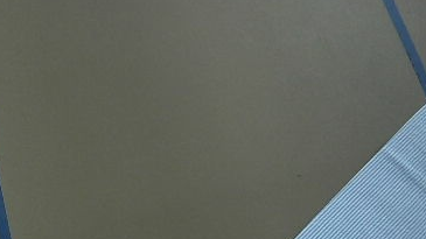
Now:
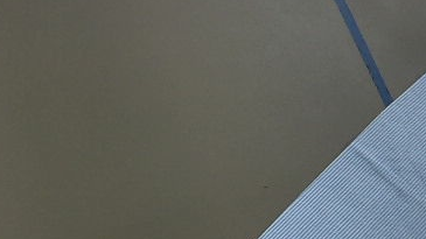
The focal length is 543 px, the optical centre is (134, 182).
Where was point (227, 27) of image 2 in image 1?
[262, 9]
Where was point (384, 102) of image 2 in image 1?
[425, 92]
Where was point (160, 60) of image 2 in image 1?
[193, 41]
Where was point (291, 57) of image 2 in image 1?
[328, 42]
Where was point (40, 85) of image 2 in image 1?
[68, 65]
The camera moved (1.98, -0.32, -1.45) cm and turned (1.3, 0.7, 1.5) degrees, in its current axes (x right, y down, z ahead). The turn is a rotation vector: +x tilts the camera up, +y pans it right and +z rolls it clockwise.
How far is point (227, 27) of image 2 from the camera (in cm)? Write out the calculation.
Same point in image 1: (262, 9)
Lens distortion: small
Corrected for the turn = (262, 9) rotated by (-1.3, -0.7, -1.5) degrees = (250, 20)
Disparity in x = 250 − 227 = 23 px
Pixels from centre = 250 − 134 = 116 px
Depth = (focal length × move right − pixels from centre × move ahead) ÷ disparity = (543 × 1.98 − 116 × (-1.45)) ÷ 23 = (1075.14 − (-168.2)) ÷ 23 = 1243.34 ÷ 23 = 54.1 cm
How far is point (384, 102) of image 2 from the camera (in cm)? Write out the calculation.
Same point in image 1: (425, 92)
Lens distortion: small
Corrected for the turn = (425, 92) rotated by (-1.3, -0.7, -1.5) degrees = (413, 98)
Disparity in x = 413 − 384 = 29 px
Pixels from centre = 413 − 134 = 279 px
Depth = (focal length × move right − pixels from centre × move ahead) ÷ disparity = (543 × 1.98 − 279 × (-1.45)) ÷ 29 = (1075.14 − (-404.55)) ÷ 29 = 1479.69 ÷ 29 = 51.0 cm
